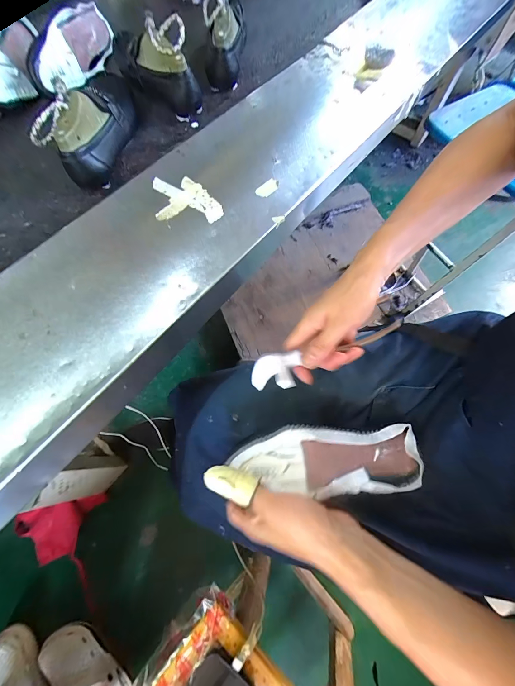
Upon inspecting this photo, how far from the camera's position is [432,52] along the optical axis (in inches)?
22.03

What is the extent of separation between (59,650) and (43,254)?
93.0cm

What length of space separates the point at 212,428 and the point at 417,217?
0.38 metres

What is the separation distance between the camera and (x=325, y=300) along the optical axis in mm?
339

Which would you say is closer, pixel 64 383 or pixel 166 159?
pixel 64 383

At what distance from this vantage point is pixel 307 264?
3.542ft

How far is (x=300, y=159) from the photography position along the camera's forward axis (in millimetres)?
444

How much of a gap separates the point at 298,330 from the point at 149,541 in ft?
2.67

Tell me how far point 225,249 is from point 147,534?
0.84 metres

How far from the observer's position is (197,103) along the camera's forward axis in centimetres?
52.3

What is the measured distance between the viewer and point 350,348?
14.30 inches

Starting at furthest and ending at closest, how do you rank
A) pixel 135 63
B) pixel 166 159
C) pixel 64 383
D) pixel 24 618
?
pixel 24 618 > pixel 135 63 > pixel 166 159 > pixel 64 383

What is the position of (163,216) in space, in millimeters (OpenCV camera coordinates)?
(-131, -175, 397)

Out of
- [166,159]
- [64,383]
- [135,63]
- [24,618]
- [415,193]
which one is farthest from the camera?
[24,618]

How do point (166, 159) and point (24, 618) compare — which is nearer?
point (166, 159)

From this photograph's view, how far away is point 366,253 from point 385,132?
14.00 inches

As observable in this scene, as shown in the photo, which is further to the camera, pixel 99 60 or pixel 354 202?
pixel 354 202

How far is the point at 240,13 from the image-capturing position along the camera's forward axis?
0.59 metres

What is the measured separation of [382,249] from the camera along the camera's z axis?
1.077 feet

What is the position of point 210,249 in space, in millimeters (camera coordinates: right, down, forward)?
(-62, -124, 379)

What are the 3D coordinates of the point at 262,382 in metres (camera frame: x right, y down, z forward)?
(0.007, 0.050, 0.366)

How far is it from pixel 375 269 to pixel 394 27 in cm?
69.1

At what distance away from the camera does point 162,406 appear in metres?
0.96
